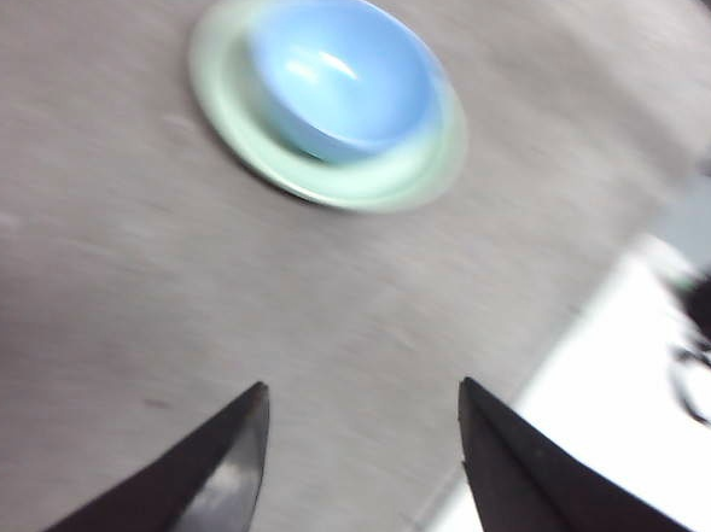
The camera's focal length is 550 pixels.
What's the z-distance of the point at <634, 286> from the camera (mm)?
481

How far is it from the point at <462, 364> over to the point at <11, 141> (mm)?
311

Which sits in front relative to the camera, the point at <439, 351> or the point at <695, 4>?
point at <439, 351>

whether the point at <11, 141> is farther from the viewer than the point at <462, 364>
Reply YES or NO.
NO

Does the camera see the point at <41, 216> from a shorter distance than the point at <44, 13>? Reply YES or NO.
YES

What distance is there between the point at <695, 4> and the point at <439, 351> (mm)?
774

